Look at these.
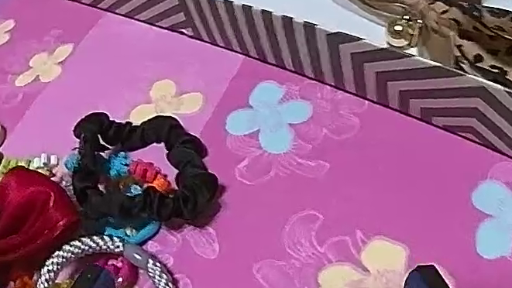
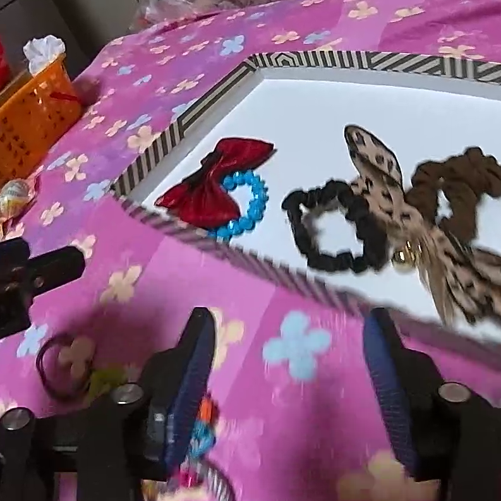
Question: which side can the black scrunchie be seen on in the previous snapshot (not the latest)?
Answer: left

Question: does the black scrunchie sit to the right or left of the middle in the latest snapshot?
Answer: right

